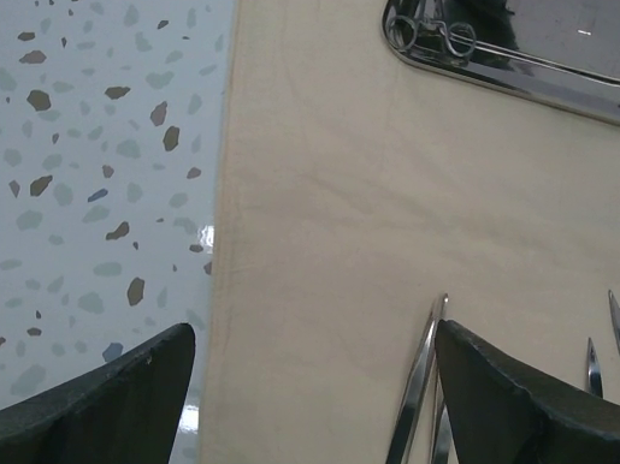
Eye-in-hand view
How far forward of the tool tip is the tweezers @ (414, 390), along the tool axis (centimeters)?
6.3
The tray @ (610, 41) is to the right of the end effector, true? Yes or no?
Yes.
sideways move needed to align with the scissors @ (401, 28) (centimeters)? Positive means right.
+5.7
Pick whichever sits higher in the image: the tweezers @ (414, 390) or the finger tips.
The finger tips.
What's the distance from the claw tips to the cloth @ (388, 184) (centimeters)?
21.6
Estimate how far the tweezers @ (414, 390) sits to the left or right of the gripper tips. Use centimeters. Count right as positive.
+5.8
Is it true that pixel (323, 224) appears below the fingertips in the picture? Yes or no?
No.
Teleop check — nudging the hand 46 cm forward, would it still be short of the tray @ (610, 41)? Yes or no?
No.
